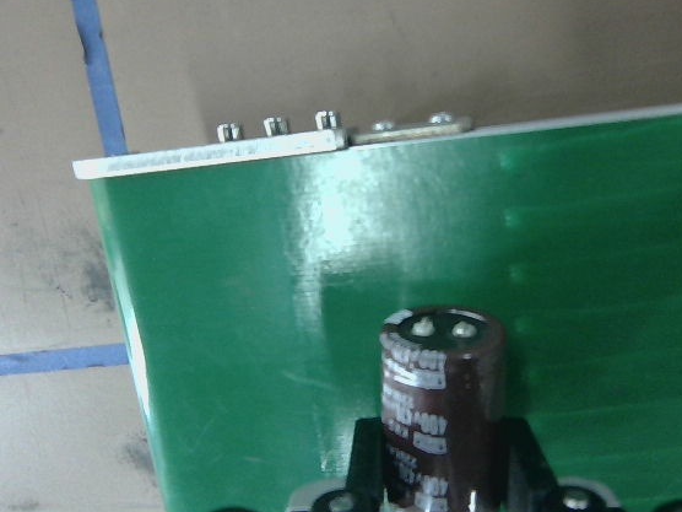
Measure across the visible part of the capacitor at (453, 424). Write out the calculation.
Actual span: about 2.8 cm
Edges: (383, 424), (497, 424)
Apparent span = 497 - 383 = 114 px
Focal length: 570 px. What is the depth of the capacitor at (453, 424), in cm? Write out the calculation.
Depth = focal length * actual span / apparent span = 570 * 2.8 / 114 = 14.0 cm
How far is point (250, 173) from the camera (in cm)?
15.8
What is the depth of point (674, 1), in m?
0.198
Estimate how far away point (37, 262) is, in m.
0.248
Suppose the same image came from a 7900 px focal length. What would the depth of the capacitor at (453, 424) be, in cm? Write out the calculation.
Depth = focal length * actual span / apparent span = 7900 * 2.8 / 114 = 194.0 cm
